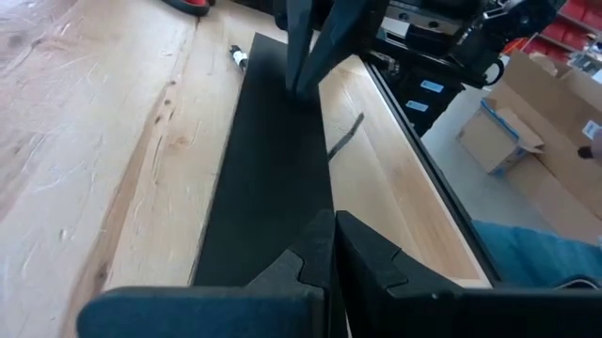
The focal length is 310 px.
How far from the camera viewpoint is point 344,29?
0.171 meters

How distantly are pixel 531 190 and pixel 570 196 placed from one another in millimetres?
186

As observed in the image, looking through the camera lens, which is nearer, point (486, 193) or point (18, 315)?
point (18, 315)

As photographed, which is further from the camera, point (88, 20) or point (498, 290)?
point (88, 20)

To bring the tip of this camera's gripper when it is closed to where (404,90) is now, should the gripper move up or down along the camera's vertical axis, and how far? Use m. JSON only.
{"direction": "up", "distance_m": 0.155}

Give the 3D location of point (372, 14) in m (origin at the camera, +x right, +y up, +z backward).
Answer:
(0.042, 0.094, -0.180)

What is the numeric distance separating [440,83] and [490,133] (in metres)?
1.734

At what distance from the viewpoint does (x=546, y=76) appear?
6.524ft

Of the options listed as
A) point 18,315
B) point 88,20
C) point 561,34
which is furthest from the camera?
point 561,34

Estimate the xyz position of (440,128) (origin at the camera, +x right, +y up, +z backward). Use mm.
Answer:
(949, 301, -2094)

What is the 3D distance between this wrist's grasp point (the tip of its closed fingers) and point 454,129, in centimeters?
233.6

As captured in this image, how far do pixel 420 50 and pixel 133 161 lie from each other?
0.457 m

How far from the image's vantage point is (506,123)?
1.889 m

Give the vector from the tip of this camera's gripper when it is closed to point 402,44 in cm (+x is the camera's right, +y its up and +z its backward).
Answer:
(13.9, 21.1, -34.7)

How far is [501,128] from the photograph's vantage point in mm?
1888

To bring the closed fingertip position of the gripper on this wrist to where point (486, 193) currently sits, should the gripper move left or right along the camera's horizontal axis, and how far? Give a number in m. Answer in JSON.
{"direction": "right", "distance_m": 1.067}

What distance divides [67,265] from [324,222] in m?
0.112

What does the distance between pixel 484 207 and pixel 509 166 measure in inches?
19.66

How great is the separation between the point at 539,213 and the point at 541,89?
2.732ft

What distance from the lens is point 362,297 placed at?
0.235 feet

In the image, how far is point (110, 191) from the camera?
0.155m

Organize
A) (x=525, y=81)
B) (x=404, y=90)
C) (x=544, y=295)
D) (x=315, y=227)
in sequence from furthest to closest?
1. (x=525, y=81)
2. (x=404, y=90)
3. (x=315, y=227)
4. (x=544, y=295)

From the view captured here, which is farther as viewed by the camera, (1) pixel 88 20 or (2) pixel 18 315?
(1) pixel 88 20

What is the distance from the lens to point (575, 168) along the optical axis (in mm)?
1747

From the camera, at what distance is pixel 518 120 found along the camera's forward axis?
199.8cm

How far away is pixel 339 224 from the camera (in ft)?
0.301

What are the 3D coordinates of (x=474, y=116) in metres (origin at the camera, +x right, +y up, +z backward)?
(1.144, 0.367, -2.021)
